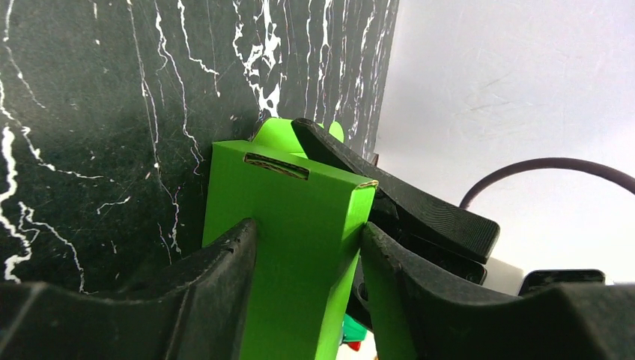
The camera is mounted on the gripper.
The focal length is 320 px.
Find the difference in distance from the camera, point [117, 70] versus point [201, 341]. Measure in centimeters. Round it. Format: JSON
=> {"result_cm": 3}
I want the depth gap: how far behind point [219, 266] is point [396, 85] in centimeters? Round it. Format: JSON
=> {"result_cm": 58}
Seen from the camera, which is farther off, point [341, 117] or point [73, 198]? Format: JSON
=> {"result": "point [341, 117]"}
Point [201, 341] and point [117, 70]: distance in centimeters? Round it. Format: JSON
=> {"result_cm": 9}
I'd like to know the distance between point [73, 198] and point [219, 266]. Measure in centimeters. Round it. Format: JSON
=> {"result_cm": 5}
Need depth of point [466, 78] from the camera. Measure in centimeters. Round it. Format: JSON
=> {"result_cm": 62}
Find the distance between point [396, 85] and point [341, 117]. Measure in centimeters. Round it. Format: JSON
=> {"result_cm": 34}
